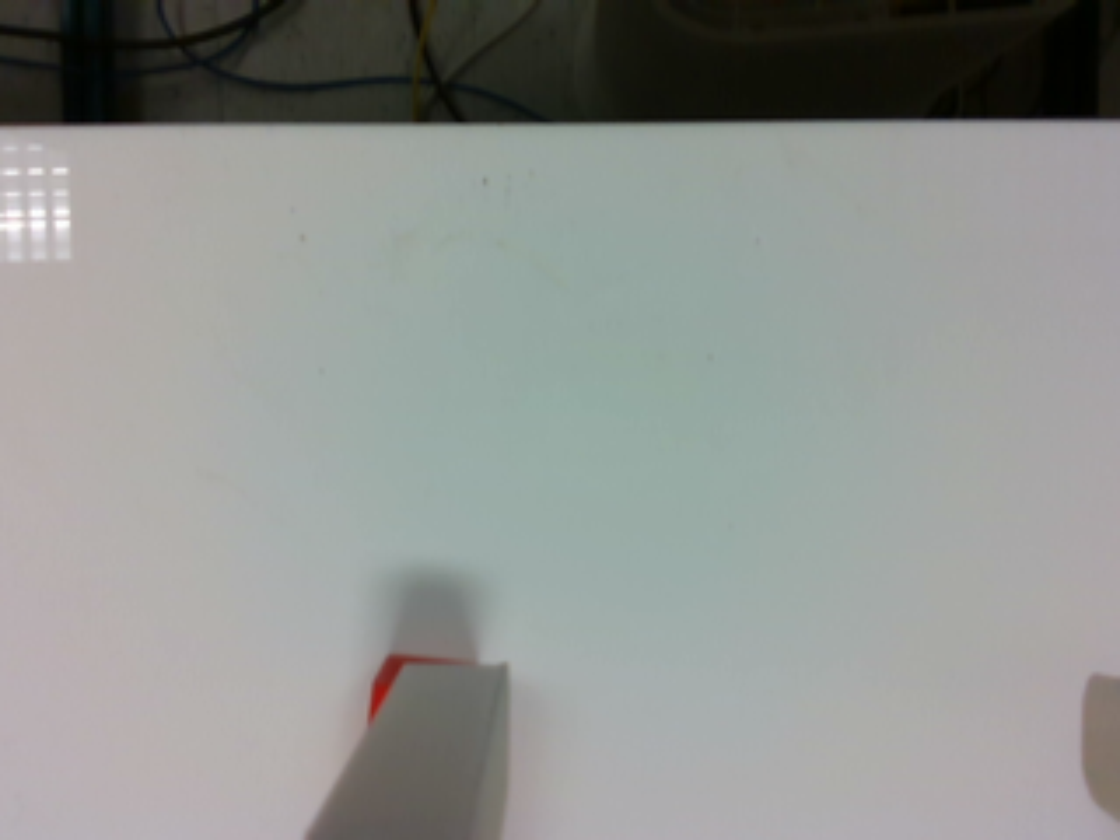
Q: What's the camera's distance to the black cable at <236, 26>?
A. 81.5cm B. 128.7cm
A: B
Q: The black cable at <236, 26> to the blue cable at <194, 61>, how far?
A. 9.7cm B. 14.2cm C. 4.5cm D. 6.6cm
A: D
